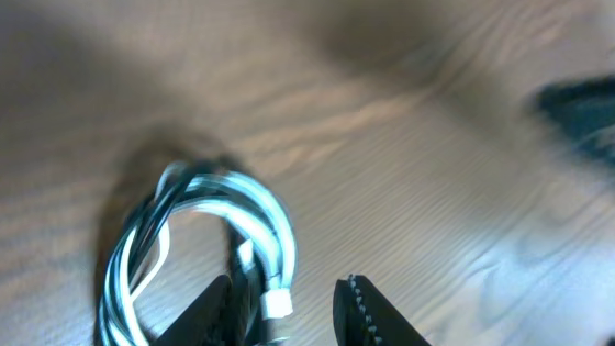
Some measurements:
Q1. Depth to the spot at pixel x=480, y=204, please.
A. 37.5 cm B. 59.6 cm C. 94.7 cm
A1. A.

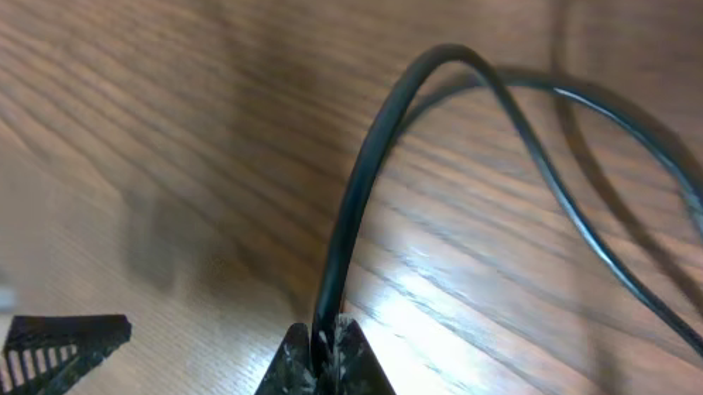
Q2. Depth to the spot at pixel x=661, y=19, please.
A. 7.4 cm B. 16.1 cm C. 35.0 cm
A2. B.

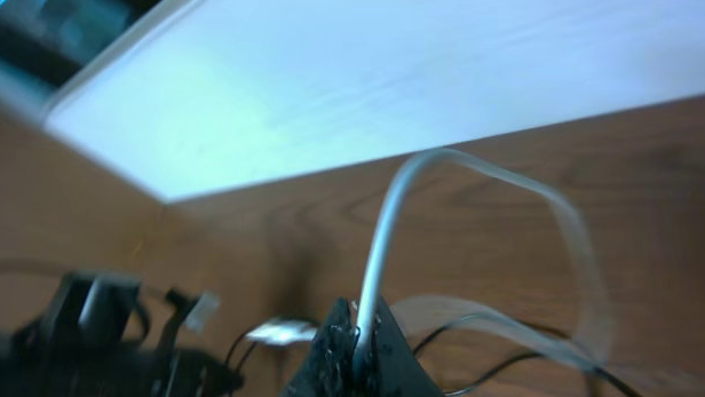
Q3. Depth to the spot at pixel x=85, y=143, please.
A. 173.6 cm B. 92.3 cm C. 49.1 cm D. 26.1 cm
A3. B.

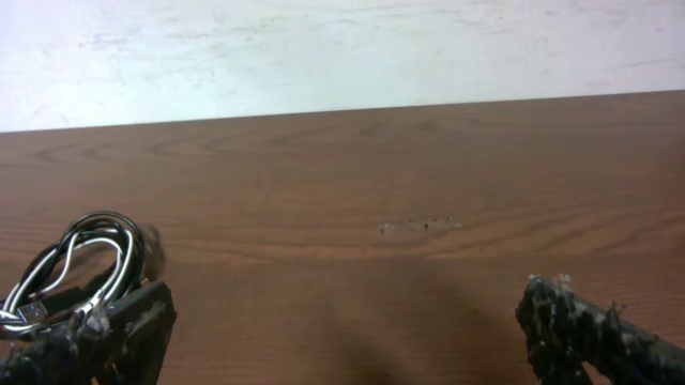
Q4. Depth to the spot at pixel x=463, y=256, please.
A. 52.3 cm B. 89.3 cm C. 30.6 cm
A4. C.

